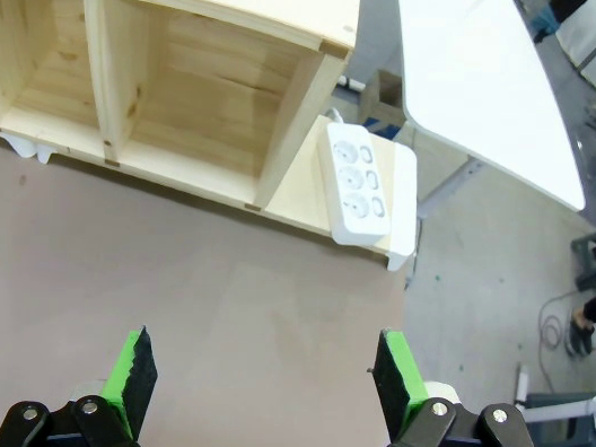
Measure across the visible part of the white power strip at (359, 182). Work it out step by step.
Actual size ≈ 7.9 cm
Endpoints: (325, 188), (380, 179)
Apparent size = sqrt((380 - 325)^2 + (188 - 179)^2) = 56 px
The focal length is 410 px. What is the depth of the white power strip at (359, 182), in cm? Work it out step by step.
Depth = focal length * actual size / apparent size = 410 * 7.9 / 56 = 57.8 cm
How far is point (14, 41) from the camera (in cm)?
44.3
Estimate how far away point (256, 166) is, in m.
0.537
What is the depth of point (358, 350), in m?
0.537
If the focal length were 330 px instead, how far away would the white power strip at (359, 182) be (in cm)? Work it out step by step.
Depth = focal length * actual size / apparent size = 330 * 7.9 / 56 = 46.6 cm
